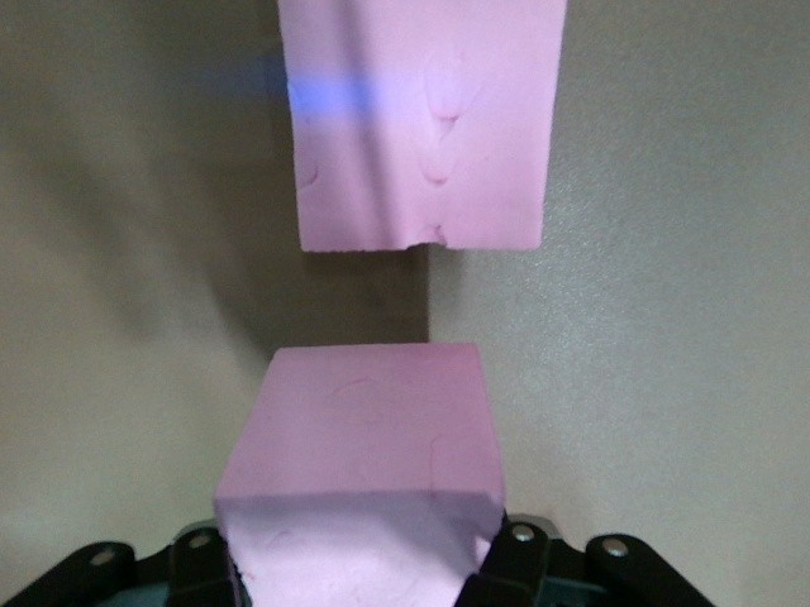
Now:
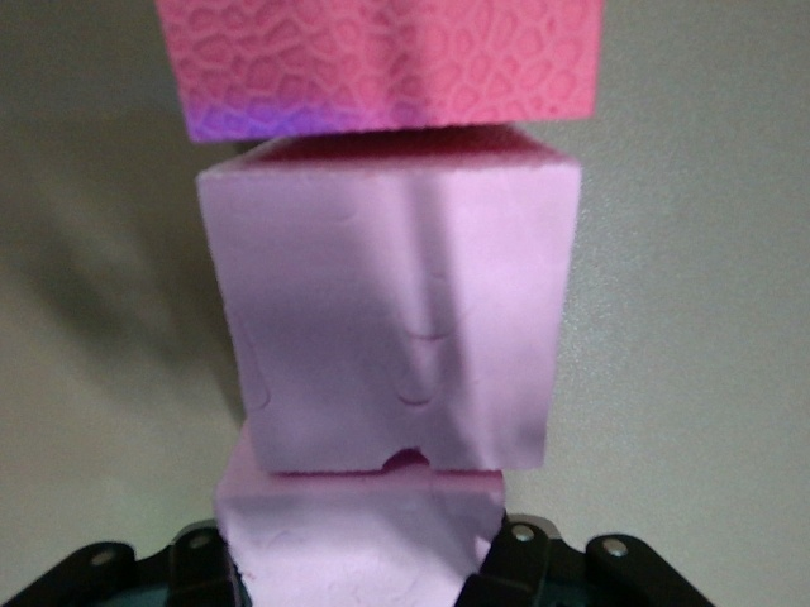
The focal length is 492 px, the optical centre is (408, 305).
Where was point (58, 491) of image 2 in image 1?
[100, 360]
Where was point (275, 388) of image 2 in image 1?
[323, 163]
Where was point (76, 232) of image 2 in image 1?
[139, 97]
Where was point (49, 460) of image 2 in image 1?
[95, 328]
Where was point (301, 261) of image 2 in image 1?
[352, 40]
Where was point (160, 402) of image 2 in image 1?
[198, 268]
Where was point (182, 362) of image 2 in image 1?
[222, 227]
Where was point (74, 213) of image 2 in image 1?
[138, 78]
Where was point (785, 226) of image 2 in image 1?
[749, 104]
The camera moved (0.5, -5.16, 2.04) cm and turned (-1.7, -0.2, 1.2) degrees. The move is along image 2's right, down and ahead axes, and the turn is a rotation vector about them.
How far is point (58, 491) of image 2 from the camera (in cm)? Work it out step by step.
Same point in image 1: (100, 360)
Lens distortion: small
Without the rotation = (100, 360) rotated by (1.7, 0.2, -1.2) degrees = (104, 352)
Disparity in y = 352 - 491 = -139 px
Pixels from centre = 352 - 305 = 47 px
Depth = (focal length * move down - pixels from centre * move ahead) / disparity = (492 * (-5.16) - 47 * 2.04) / (-139) = (-2538.72 - 95.88) / (-139) = -2634.6 / (-139) = 19.0 cm
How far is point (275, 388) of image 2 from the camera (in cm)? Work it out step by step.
Same point in image 1: (323, 163)
Lens distortion: small
Without the rotation = (323, 163) rotated by (1.7, 0.2, -1.2) degrees = (321, 149)
Disparity in y = 149 - 388 = -239 px
Pixels from centre = 149 - 305 = -156 px
Depth = (focal length * move down - pixels from centre * move ahead) / disparity = (492 * (-5.16) - (-156) * 2.04) / (-239) = (-2538.72 - (-318.24)) / (-239) = -2220.48 / (-239) = 9.3 cm
